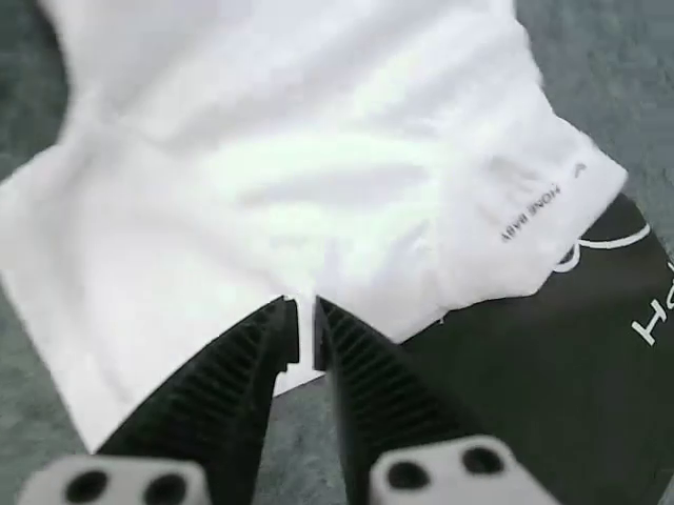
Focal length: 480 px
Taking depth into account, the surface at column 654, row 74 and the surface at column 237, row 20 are 20 centimeters apart.
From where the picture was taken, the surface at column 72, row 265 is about 17 centimeters away.
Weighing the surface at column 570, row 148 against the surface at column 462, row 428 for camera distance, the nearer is the surface at column 462, row 428.
